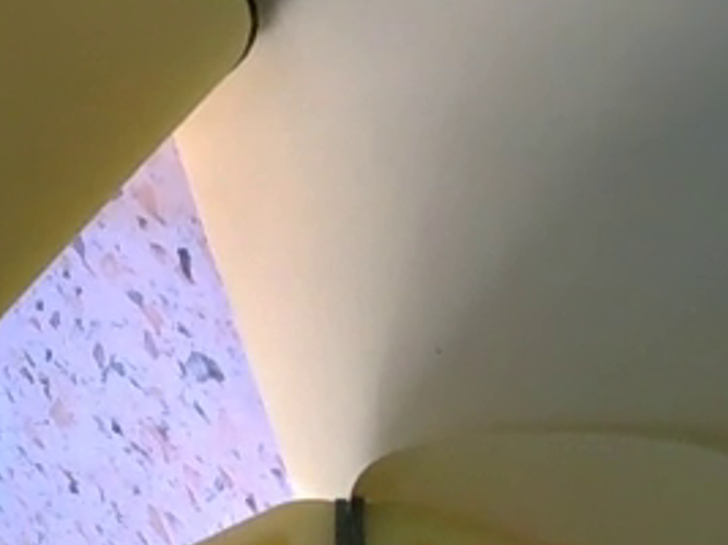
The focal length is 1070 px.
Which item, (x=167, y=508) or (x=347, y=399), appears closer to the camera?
(x=347, y=399)

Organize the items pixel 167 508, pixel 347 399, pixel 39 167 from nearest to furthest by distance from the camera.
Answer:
pixel 39 167
pixel 347 399
pixel 167 508

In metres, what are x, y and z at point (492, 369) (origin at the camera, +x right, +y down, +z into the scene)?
(0.010, 0.007, 0.084)

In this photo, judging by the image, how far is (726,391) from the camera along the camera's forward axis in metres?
0.07

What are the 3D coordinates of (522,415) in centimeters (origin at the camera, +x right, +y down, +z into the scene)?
(1.2, 1.1, 8.3)

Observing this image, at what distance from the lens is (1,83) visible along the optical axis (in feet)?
0.22

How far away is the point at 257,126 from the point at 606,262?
3.4 centimetres

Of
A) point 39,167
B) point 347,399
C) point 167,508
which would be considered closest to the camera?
point 39,167

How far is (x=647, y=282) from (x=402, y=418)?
0.03m

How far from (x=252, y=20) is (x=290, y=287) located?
0.03m

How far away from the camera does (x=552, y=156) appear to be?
2.81 inches

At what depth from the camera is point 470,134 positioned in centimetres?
7.5

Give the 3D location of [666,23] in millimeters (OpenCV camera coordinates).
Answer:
(18, -15, 62)

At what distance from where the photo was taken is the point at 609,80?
6.6 cm

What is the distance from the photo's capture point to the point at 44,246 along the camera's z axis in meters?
0.07

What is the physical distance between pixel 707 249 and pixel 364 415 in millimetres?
39

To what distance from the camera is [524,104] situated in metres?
0.07

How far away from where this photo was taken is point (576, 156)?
0.07 meters

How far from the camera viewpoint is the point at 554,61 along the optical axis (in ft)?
0.22

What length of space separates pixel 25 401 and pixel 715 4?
11.6 cm

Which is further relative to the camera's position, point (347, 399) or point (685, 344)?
point (347, 399)

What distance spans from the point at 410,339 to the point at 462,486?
13mm
